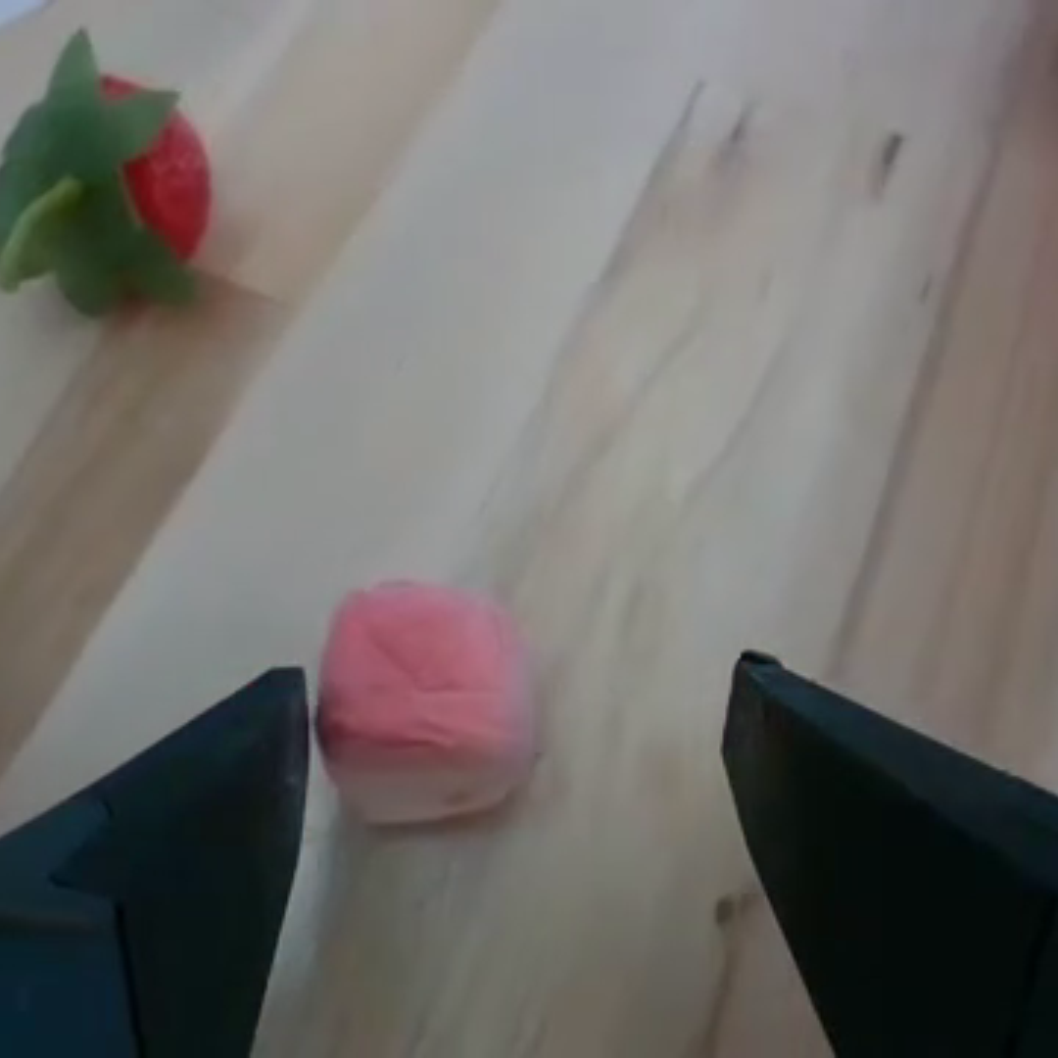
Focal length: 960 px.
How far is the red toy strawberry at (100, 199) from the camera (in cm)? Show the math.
Physical size ≈ 3.5 cm
Edges: (71, 302), (133, 84)
Size in the image = √((133 − 71)² + (302 − 84)²) = 227 px
Distance from the camera = focal length × physical size / size in the image = 960 × 3.5 / 227 = 14.8 cm
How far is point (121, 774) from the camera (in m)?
0.078
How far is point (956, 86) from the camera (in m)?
0.174
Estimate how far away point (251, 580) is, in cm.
14.3
